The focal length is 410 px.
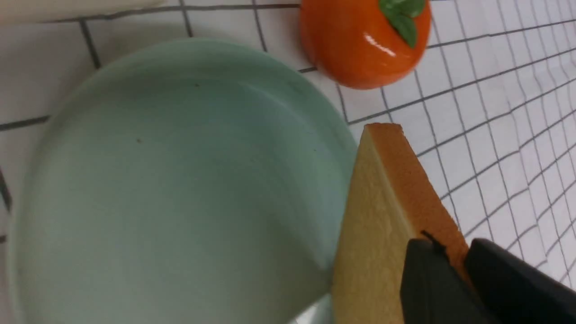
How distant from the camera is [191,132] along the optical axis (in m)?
0.20

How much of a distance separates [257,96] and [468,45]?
0.896 feet

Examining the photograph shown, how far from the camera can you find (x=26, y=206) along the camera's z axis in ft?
0.50

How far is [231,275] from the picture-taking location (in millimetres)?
203

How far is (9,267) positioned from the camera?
0.14 m

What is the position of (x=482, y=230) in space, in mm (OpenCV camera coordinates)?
(176, 58, 375)

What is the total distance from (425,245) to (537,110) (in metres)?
0.47

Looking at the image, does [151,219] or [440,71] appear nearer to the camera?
[151,219]

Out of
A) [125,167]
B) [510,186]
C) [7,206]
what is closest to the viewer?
[7,206]

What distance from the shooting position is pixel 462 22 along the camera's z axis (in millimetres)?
397

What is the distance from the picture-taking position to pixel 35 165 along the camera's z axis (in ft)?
0.51

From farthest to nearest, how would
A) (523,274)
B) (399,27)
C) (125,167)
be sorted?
(399,27) > (125,167) > (523,274)

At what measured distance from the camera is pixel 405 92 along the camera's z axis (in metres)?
0.33

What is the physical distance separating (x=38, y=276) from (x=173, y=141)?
0.254ft

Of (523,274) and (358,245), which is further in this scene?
(358,245)

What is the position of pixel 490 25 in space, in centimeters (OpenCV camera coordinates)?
(21.4, -15.1, 43.6)

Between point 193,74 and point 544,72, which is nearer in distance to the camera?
point 193,74

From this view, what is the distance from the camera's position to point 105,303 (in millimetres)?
163

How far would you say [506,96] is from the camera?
0.44 m

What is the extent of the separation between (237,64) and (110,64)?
62mm

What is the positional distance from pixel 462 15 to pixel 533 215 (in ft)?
0.75

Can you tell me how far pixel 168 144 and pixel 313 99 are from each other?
0.09 metres

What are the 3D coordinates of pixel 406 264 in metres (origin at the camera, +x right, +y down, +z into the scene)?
(0.032, 0.027, 0.112)
